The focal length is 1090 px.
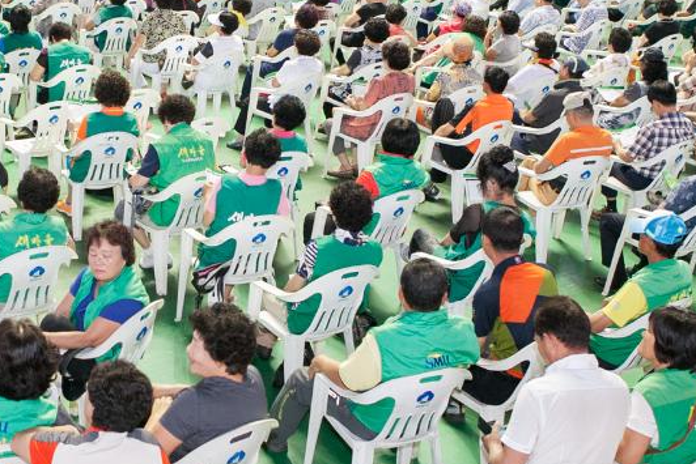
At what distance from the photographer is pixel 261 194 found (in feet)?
20.0

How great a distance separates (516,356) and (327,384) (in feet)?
2.86

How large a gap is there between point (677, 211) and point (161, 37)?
5.09 m

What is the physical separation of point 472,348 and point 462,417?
142cm

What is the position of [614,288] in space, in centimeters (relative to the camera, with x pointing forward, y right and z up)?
(754, 171, -35)

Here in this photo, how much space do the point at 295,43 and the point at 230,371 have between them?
5.55 metres

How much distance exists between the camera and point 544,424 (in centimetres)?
404

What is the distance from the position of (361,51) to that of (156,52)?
6.27ft

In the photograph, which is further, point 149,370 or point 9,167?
point 9,167

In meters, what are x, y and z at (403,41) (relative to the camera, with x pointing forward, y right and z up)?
(8.40, 0.42, 1.47)

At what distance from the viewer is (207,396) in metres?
4.04

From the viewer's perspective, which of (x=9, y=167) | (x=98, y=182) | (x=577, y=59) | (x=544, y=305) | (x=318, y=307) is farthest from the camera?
(x=577, y=59)

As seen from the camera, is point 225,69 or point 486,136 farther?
point 225,69

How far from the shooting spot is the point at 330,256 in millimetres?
5321

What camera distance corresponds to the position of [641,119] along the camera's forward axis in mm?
9513

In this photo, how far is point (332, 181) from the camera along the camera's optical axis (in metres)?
9.17

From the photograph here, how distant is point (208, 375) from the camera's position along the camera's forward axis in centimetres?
411

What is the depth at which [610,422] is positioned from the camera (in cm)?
409

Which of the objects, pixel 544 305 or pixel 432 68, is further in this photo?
pixel 432 68

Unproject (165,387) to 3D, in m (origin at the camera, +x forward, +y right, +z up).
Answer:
(4.41, -0.74, -0.63)

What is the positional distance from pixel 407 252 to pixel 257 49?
562 centimetres

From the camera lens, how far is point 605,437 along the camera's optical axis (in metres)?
4.09

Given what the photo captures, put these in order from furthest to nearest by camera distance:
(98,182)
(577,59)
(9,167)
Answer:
(577,59), (9,167), (98,182)
